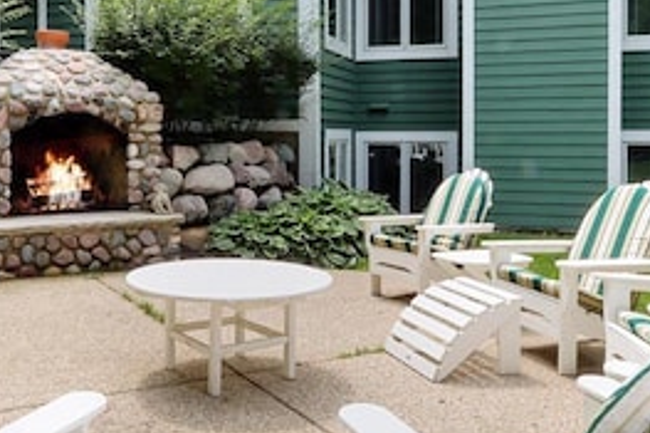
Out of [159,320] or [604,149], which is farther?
[604,149]

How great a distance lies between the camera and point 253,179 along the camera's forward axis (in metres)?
7.73

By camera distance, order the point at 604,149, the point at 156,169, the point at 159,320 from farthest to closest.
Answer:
the point at 604,149 > the point at 156,169 > the point at 159,320

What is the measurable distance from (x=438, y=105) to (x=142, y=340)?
5.86 meters

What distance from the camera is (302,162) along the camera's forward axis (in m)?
8.20

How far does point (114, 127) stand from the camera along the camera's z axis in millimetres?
6922

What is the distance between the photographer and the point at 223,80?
730 centimetres

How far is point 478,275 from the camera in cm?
497

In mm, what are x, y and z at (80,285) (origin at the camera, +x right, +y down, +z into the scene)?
(-1960, 540, 5933)

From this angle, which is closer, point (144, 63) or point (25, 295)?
point (25, 295)

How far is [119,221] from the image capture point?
6.51 metres

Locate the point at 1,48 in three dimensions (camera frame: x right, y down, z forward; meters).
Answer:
(-3.55, -1.84, 7.86)

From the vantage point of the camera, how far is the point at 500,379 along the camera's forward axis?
4062 mm

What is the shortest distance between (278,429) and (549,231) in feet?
20.5

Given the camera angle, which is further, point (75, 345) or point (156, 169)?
point (156, 169)

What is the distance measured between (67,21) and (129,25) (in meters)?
2.24

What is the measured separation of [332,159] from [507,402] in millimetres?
5466

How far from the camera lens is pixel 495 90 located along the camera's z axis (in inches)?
348

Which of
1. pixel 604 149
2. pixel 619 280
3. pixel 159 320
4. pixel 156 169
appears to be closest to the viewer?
pixel 619 280

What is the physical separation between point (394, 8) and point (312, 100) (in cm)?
217

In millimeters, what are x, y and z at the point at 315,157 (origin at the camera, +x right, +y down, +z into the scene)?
(-128, -665, 8200)

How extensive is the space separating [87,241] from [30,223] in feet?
1.73

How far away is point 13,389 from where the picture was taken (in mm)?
3601
